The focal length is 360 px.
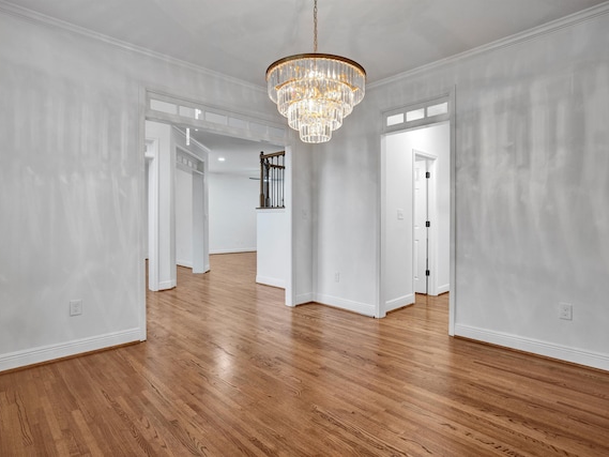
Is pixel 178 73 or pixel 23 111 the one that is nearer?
pixel 23 111

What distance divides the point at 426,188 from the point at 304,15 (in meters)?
3.30

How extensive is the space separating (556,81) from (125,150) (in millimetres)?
3772

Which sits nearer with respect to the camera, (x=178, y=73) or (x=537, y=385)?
(x=537, y=385)

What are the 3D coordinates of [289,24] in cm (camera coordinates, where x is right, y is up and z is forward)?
(-12, 168, 293)

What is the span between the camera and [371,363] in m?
2.87

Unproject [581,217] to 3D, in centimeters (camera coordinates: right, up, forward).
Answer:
(220, 8, 280)

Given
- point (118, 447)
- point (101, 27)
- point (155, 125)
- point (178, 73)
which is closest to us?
point (118, 447)

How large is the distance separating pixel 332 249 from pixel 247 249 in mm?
8228

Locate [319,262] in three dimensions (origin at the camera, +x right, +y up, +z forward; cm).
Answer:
(21, -47, 489)

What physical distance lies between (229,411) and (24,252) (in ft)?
6.82

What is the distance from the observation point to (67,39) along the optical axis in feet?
9.84

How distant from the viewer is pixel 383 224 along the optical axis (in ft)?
13.8

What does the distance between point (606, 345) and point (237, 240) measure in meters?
10.6

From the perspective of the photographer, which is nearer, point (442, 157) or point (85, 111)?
point (85, 111)

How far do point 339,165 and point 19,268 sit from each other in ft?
11.2

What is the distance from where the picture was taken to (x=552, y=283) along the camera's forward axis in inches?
116

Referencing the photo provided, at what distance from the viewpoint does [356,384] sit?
8.18 ft

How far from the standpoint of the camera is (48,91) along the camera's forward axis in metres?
2.90

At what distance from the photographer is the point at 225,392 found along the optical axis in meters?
2.39

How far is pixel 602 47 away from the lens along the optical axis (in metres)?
2.71

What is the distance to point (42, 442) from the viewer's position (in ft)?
6.14

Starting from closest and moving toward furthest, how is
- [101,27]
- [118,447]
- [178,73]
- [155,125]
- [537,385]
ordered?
1. [118,447]
2. [537,385]
3. [101,27]
4. [178,73]
5. [155,125]
